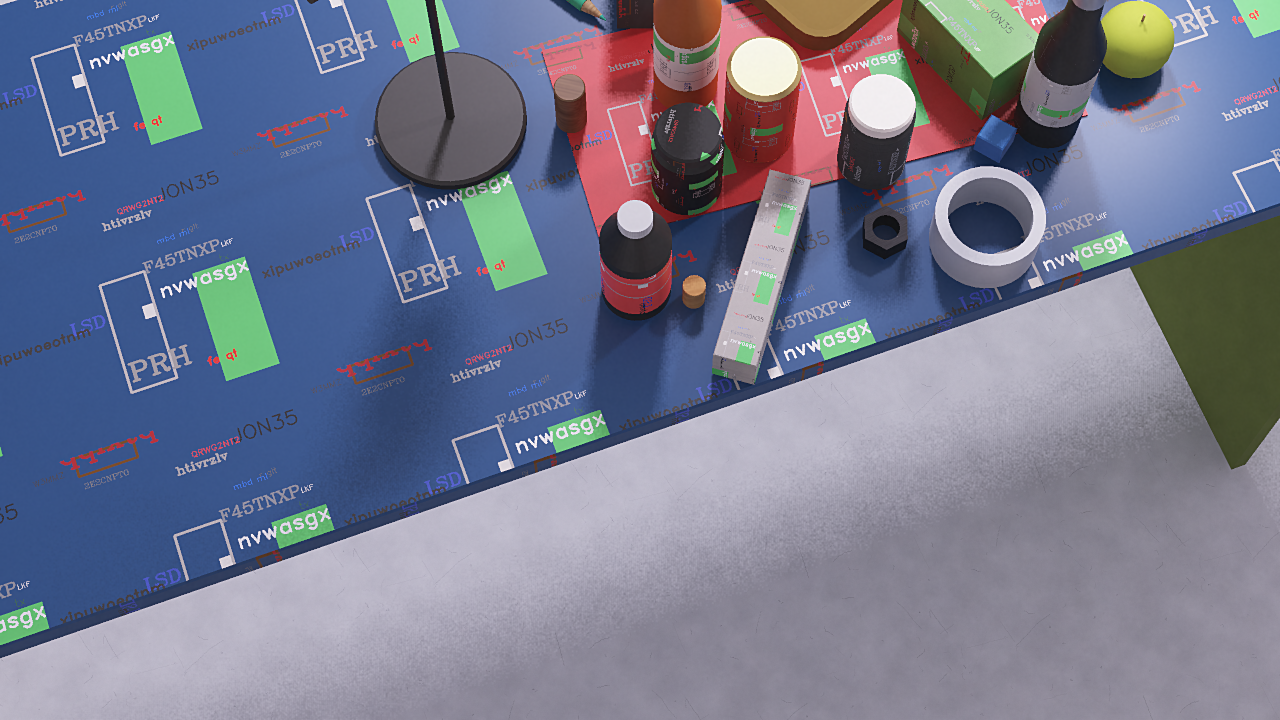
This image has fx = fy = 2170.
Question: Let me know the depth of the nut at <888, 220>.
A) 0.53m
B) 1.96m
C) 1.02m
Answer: B

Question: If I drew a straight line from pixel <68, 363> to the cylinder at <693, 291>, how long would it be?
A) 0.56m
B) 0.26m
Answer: A

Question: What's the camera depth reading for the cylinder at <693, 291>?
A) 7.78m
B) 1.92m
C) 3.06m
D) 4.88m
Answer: B

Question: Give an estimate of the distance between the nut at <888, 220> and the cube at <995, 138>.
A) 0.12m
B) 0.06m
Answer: A

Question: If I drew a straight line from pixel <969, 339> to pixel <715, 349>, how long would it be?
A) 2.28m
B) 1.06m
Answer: B

